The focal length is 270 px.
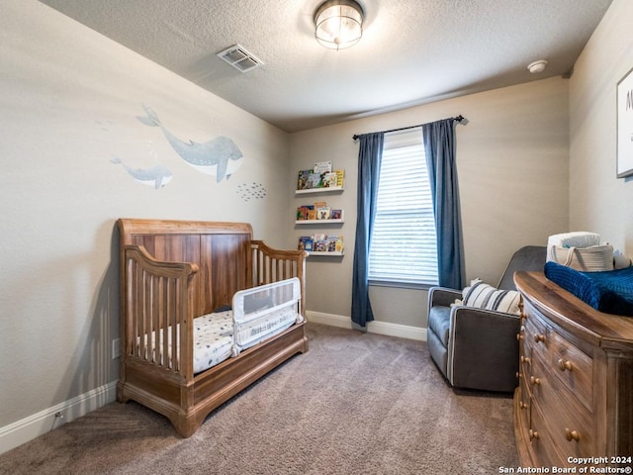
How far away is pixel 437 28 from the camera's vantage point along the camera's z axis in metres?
1.76

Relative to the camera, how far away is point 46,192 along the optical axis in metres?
1.58

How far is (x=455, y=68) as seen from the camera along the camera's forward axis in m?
2.20

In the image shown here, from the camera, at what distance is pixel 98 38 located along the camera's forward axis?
5.91ft

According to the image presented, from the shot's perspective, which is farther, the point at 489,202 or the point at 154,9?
the point at 489,202

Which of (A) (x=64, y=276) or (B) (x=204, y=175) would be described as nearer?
(A) (x=64, y=276)

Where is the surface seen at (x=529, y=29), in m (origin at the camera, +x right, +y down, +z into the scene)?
(1.37, -1.34, 1.75)

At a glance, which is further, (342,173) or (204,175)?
(342,173)

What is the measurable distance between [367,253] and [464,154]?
1.37 metres

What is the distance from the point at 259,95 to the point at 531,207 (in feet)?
8.82

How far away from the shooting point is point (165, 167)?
2197 millimetres

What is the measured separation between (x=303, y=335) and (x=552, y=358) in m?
1.95

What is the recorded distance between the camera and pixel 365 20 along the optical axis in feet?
5.57

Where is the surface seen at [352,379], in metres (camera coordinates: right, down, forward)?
(0.28, 1.08, 2.08)

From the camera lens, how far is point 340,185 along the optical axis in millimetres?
3242

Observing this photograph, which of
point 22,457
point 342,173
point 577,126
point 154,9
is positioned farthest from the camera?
point 342,173

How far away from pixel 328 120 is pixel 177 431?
3152mm

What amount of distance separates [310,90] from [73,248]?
222 cm

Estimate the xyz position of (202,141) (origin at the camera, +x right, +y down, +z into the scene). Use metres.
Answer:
(-1.04, -0.88, 2.48)

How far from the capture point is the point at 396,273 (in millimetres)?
2996

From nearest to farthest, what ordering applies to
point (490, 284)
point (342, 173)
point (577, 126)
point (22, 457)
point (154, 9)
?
point (22, 457) → point (154, 9) → point (577, 126) → point (490, 284) → point (342, 173)

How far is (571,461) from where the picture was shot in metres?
0.75

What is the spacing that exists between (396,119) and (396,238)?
1.30 m
